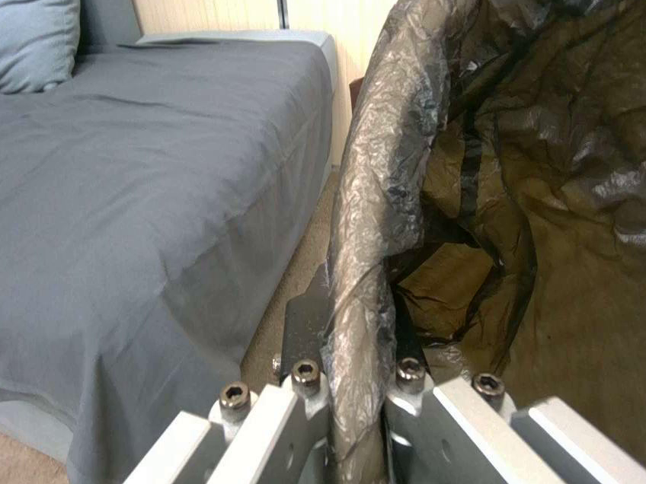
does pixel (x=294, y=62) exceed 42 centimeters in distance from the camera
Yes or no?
yes

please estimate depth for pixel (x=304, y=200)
about 66.8 centimeters

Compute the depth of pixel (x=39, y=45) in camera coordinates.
about 72.5 centimeters

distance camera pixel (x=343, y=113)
about 95.5 centimeters

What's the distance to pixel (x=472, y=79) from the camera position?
about 15.8 centimeters

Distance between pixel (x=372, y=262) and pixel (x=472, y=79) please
about 9.0 centimeters

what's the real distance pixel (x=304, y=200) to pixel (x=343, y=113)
about 35.4 centimeters

